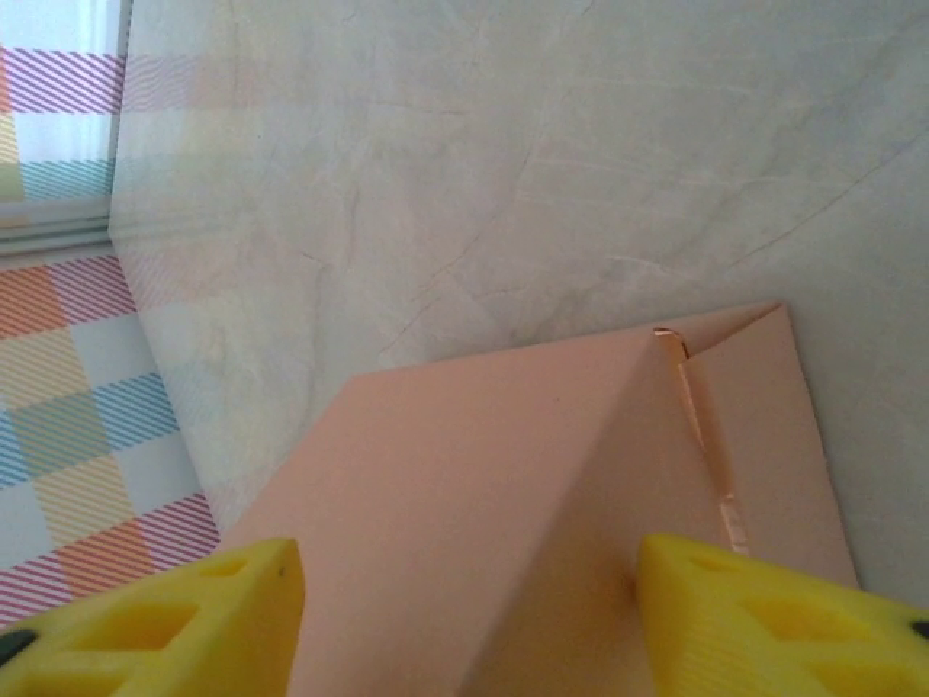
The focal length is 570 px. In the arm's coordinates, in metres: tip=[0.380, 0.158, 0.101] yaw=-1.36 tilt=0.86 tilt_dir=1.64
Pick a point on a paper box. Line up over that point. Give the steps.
Paper box: pixel (469, 501)
Where the gripper would land: (466, 565)
Error right in the picture ≈ -0.012 m
Error up in the picture ≈ 0.002 m
Picture right, in the arm's axes = (cos(yaw), sin(yaw)) = (cos(-1.36), sin(-1.36)) = (0.209, -0.978)
Picture up, in the arm's axes = (-sin(yaw), cos(yaw)) = (0.978, 0.209)
Move = error right × picture right + error up × picture up = -0.012 × (0.209, -0.978) + 0.002 × (0.978, 0.209) = (-0.001, 0.012) m
Goal = tip + move = (0.380, 0.158) + (-0.001, 0.012) = (0.379, 0.170) m
Distance to move = √((-0.001)² + 0.012²) = 0.012 m
Lined up already (within 0.02 m)? 0.012 < 0.02, so yes
